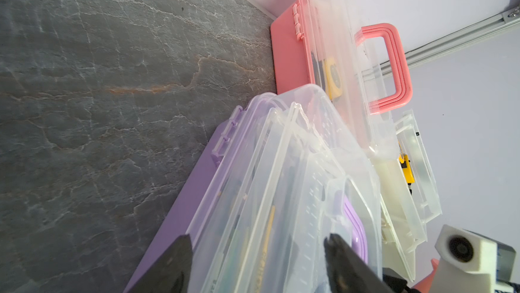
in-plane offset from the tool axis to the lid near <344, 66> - Right: 0.120 m, up: 0.042 m
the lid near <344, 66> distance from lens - 0.268 m
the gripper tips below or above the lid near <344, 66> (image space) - Below
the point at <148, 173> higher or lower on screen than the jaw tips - Higher
